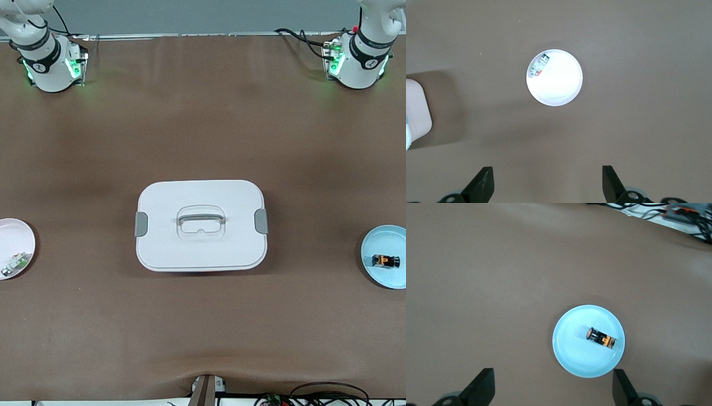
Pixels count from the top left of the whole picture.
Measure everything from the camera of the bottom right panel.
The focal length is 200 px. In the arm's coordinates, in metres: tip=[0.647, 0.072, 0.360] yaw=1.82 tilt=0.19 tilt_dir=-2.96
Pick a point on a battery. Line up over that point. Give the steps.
Battery: pixel (600, 339)
Going straight down, the gripper lands at: (561, 342)
Gap right in the image ≈ 0.099 m
Gap up in the image ≈ 0.007 m
Image right, in the arm's axes = (cos(yaw), sin(yaw)) = (cos(1.82), sin(1.82)) = (-0.247, 0.969)
Image up, in the arm's axes = (-sin(yaw), cos(yaw)) = (-0.969, -0.247)
Move = gap right * image right + gap up * image up = 0.099 * (-0.247, 0.969) + 0.007 * (-0.969, -0.247) = (-0.031, 0.094) m
Goal = tip + move = (0.647, 0.072) + (-0.031, 0.094) = (0.616, 0.166) m
Distance to move = sqrt((-0.031)^2 + 0.094^2) = 0.099 m
Already lined up (within 0.02 m)? 0.099 >= 0.02, so no
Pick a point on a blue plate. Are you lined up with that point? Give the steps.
Blue plate: pixel (575, 359)
Going straight down, the gripper lands at: (561, 342)
Gap right in the image ≈ 0.035 m
Gap up in the image ≈ -0.046 m
Image right, in the arm's axes = (cos(yaw), sin(yaw)) = (cos(1.82), sin(1.82)) = (-0.247, 0.969)
Image up, in the arm's axes = (-sin(yaw), cos(yaw)) = (-0.969, -0.247)
Move = gap right * image right + gap up * image up = 0.035 * (-0.247, 0.969) + (-0.046) * (-0.969, -0.247) = (0.036, 0.045) m
Goal = tip + move = (0.647, 0.072) + (0.036, 0.045) = (0.683, 0.117) m
Distance to move = sqrt(0.036^2 + 0.045^2) = 0.058 m
Lined up (within 0.02 m)? 0.058 >= 0.02, so no
